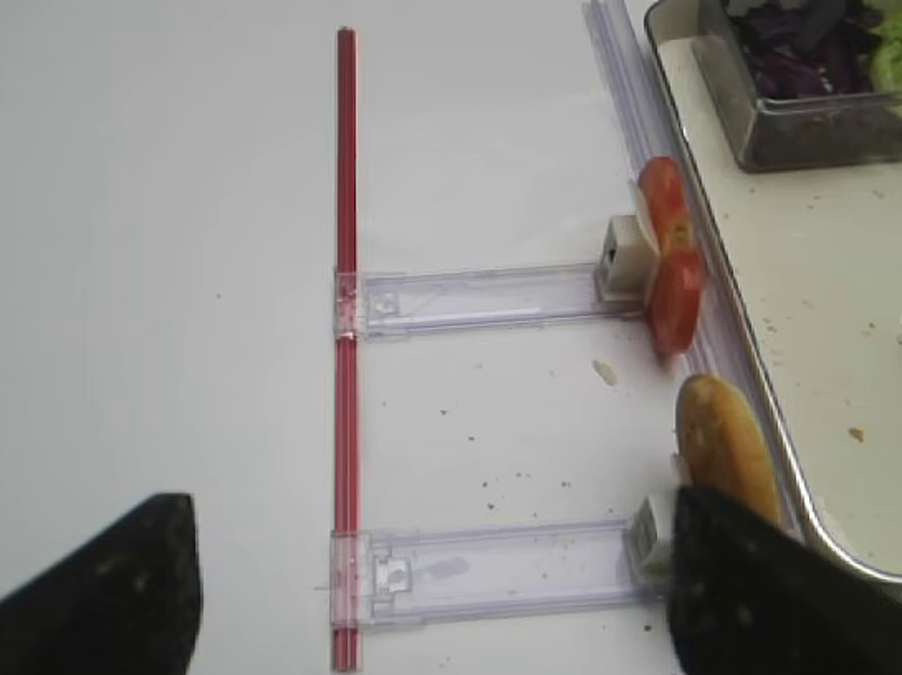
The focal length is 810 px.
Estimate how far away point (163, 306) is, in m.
0.413
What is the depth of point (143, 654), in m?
0.090
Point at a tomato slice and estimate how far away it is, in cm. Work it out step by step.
Location: (677, 290)
Edges: (664, 358), (684, 250)
Apparent size = sqrt((684 - 664)^2 + (358 - 250)^2) = 110 px
Physical size ≈ 4.9 cm
Distance from the camera = focal length * physical size / apparent size = 810 * 4.9 / 110 = 36.1 cm
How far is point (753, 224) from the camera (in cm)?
42.5
